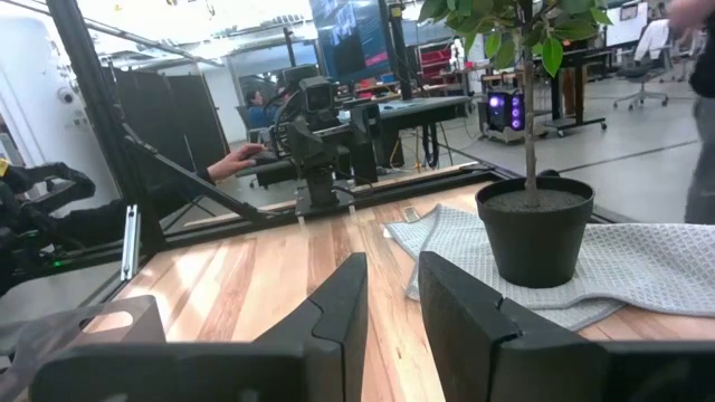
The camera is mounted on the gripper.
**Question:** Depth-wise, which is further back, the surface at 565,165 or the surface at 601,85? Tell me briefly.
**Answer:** Probably the surface at 601,85.

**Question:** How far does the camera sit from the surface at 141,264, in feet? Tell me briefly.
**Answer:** The surface at 141,264 sits about 2.3 ft away.

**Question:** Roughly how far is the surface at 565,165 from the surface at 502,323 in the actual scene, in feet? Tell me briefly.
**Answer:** ~13.2 ft

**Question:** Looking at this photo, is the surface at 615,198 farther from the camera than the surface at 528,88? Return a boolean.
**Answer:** true

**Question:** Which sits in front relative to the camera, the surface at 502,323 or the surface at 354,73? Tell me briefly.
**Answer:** The surface at 502,323, by the look of it.

